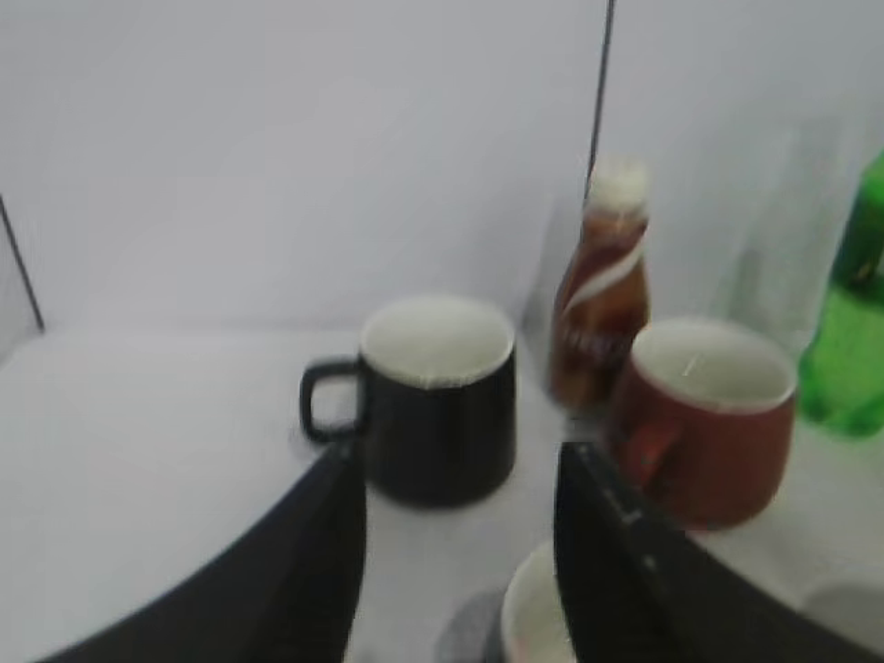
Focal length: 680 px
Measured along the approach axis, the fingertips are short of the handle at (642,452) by seventeen centimetres.
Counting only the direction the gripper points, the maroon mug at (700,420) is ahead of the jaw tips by eighteen centimetres.
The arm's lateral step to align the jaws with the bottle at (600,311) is nine centimetres to the right.
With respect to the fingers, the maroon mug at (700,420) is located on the right.
